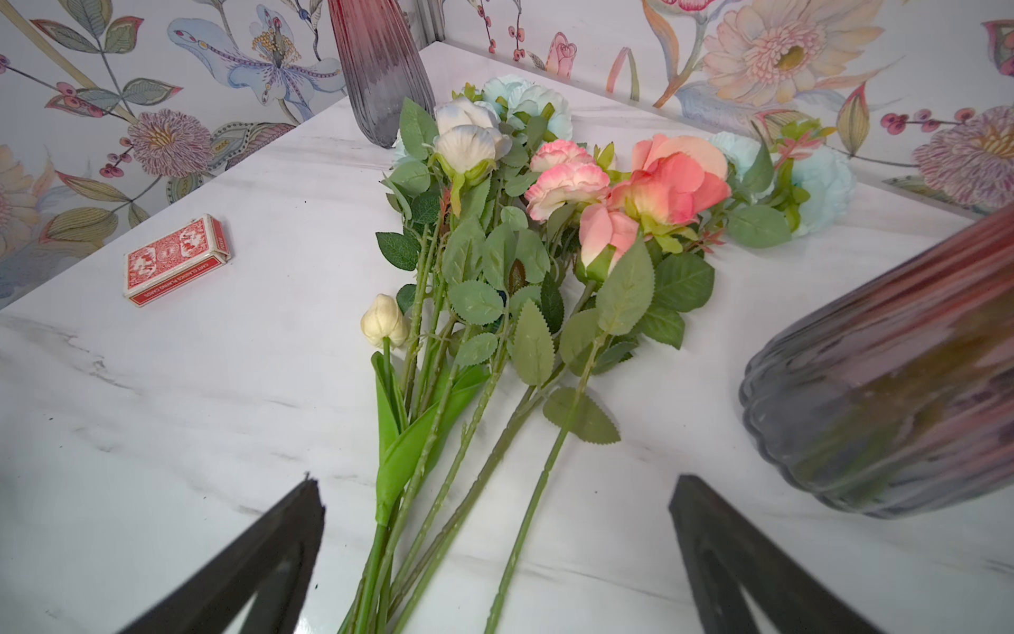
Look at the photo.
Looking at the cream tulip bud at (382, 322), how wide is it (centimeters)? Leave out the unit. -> 3.3
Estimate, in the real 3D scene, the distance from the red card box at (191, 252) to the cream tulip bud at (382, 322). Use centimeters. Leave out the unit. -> 25.6
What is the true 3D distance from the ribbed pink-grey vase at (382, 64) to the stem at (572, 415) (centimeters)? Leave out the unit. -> 38.8
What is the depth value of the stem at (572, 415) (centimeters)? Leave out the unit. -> 23.5
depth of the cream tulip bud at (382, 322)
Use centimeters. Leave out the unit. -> 27.9
